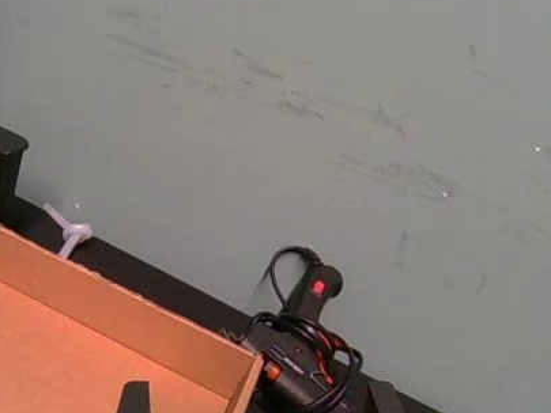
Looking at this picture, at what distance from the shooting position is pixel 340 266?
40.9 centimetres

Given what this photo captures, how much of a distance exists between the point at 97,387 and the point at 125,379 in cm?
2.0

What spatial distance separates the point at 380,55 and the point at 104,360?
26.4cm

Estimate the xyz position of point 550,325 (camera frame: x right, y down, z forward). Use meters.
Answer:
(0.194, 0.085, 0.386)

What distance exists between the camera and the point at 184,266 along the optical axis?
442 mm

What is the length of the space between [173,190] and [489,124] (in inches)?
9.14

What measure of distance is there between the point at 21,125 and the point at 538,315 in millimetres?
430

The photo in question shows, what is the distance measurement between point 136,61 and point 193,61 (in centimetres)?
4.6

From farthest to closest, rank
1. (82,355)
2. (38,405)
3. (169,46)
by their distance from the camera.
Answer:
(169,46)
(82,355)
(38,405)

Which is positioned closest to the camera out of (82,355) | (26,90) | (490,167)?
(82,355)

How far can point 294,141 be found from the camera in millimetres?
390

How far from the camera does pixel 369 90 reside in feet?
1.210

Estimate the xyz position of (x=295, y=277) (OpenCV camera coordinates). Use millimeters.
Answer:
(15, 56, 421)

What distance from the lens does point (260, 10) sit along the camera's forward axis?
369 mm

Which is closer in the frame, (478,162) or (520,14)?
(520,14)

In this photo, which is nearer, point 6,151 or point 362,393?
point 6,151

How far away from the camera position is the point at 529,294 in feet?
1.257

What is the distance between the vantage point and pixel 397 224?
0.390 meters

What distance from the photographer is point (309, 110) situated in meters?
0.382

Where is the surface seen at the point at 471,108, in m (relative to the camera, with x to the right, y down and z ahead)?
(0.126, -0.063, 0.358)

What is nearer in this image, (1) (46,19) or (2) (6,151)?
(2) (6,151)

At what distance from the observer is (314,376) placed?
0.334m

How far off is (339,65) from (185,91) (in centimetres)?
11.3
